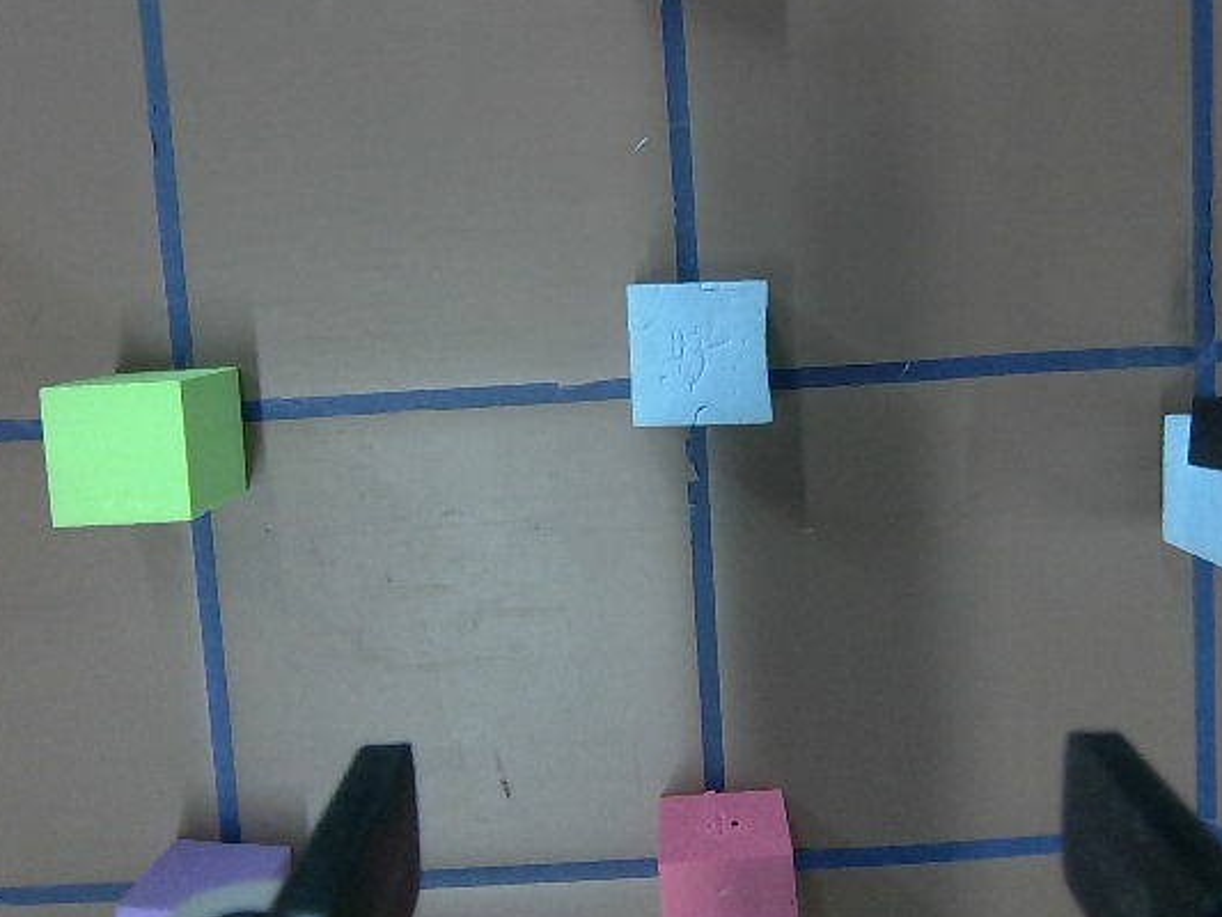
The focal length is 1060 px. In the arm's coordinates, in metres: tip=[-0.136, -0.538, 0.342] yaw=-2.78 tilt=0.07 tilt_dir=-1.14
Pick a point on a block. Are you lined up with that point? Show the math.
Block: pixel (143, 445)
Where the gripper would land: (686, 468)
Error right in the picture ≈ -0.229 m
Error up in the picture ≈ 0.021 m
Picture right, in the arm's axes = (cos(yaw), sin(yaw)) = (cos(-2.78), sin(-2.78)) = (-0.935, -0.354)
Picture up, in the arm's axes = (-sin(yaw), cos(yaw)) = (0.354, -0.935)
Move = error right × picture right + error up × picture up = -0.229 × (-0.935, -0.354) + 0.021 × (0.354, -0.935) = (0.222, 0.061) m
Target = tip + move = (-0.136, -0.538) + (0.222, 0.061) = (0.086, -0.477) m
Length of the move = √(0.222² + 0.061²) = 0.230 m
Lined up (within 0.02 m)? 0.230 ≥ 0.02, so no
